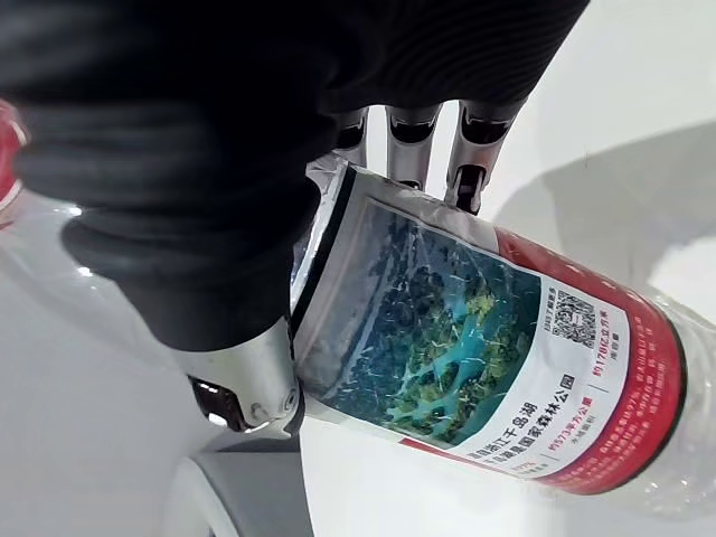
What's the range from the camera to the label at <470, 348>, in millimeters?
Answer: 87 mm
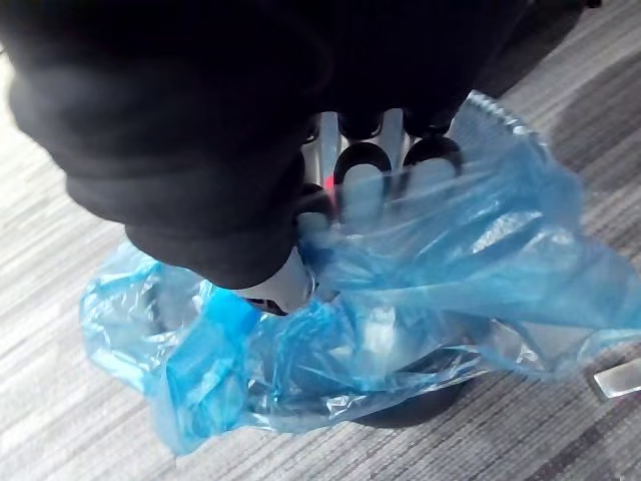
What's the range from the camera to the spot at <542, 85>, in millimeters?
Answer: 523 mm
